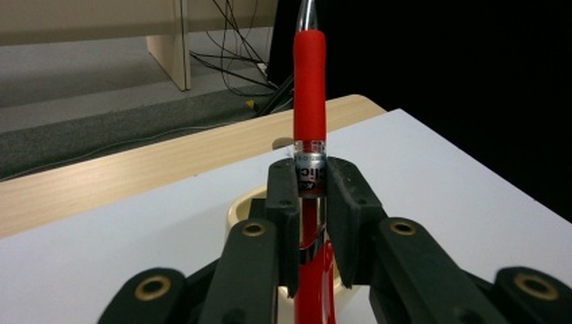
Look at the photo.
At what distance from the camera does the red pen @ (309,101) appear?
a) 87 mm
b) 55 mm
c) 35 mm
a
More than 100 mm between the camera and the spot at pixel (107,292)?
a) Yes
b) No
a
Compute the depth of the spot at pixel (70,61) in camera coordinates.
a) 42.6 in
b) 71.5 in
b
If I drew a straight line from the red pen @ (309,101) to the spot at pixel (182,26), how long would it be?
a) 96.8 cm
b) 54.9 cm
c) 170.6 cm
c
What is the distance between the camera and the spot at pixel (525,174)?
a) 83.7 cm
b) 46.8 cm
a
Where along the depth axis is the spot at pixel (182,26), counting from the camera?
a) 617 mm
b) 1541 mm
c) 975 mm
b
